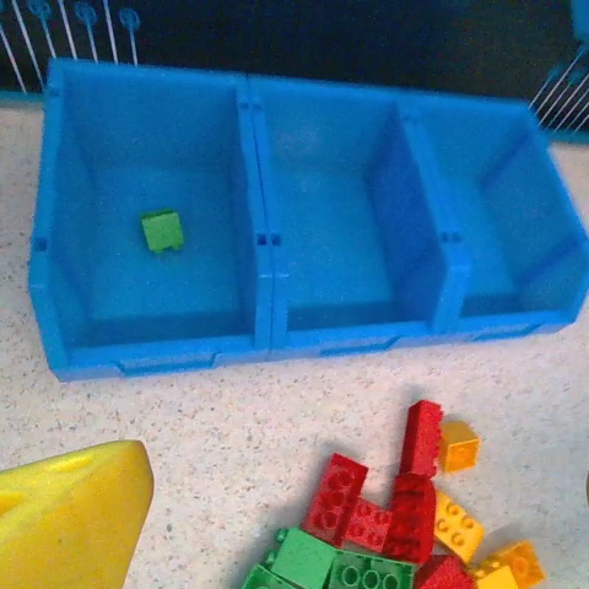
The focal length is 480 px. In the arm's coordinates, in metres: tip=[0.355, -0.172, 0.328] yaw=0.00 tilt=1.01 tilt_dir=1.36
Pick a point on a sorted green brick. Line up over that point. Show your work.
Sorted green brick: at (163, 228)
Spot straight below the gripper: (236, 530)
Error right in the image ~ -0.097 m
Error up in the image ~ 0.239 m
Image right, in the arm's axes = (cos(yaw), sin(yaw)) = (cos(0.00), sin(0.00)) = (1.000, 0.000)
Image up, in the arm's axes = (-sin(yaw), cos(yaw)) = (0.000, 1.000)
Move = error right * image right + error up * image up = -0.097 * (1.000, 0.000) + 0.239 * (0.000, 1.000) = (-0.097, 0.239) m
New position = tip + move = (0.355, -0.172) + (-0.097, 0.239) = (0.258, 0.067) m
Length of the move = sqrt((-0.097)**2 + 0.239**2) = 0.258 m
Already lined up (within 0.02 m)? 0.258 >= 0.02, so no
